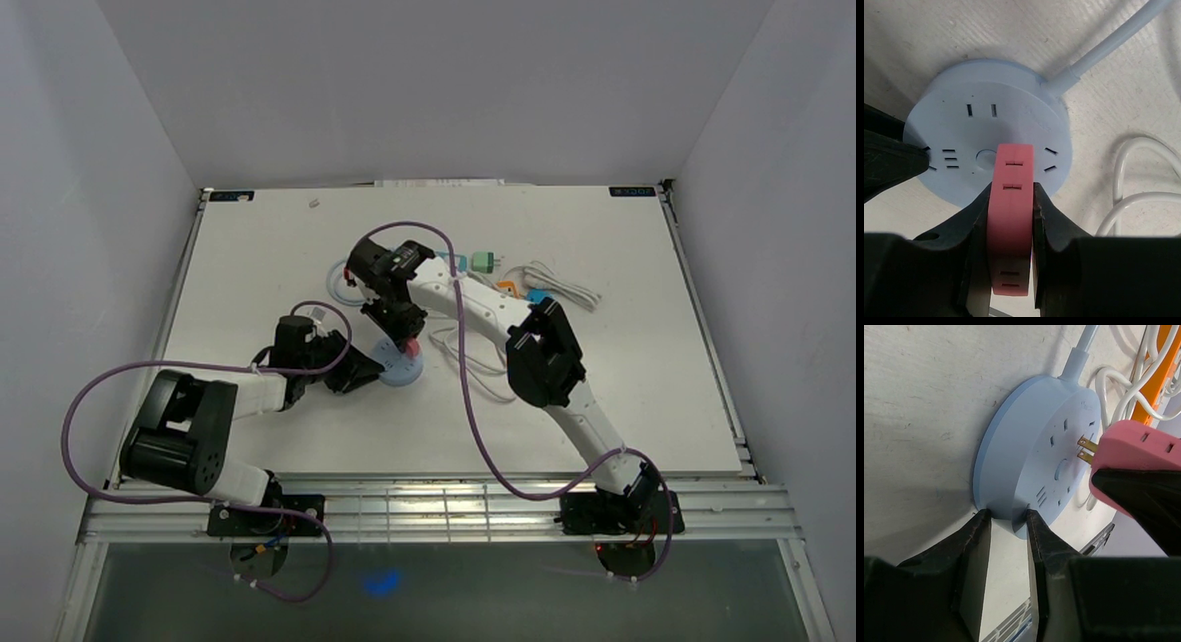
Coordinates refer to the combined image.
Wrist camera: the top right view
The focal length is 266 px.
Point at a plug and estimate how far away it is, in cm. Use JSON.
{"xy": [1012, 215], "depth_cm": 9.5}
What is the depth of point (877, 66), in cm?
15.4
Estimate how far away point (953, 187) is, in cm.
17.5
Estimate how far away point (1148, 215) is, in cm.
23.2
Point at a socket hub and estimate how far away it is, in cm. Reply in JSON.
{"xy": [1013, 94], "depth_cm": 13.2}
